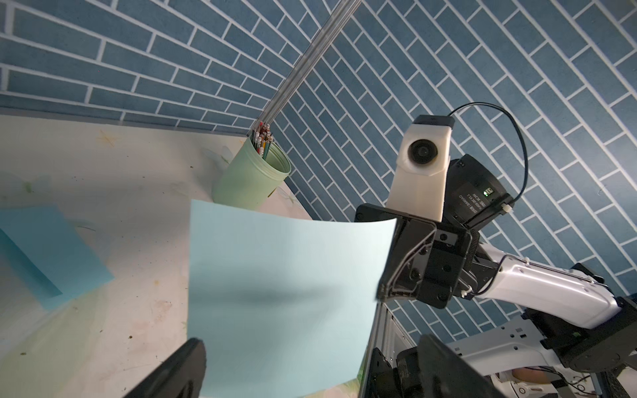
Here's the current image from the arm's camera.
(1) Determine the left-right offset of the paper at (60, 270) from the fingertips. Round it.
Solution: 0.29 meters to the left
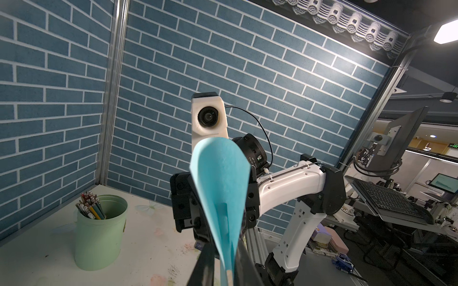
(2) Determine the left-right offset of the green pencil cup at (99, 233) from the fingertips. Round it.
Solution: 0.30 meters to the left
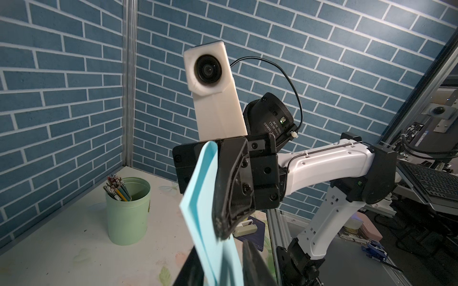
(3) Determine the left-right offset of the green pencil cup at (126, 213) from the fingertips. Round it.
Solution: 0.25 meters to the left
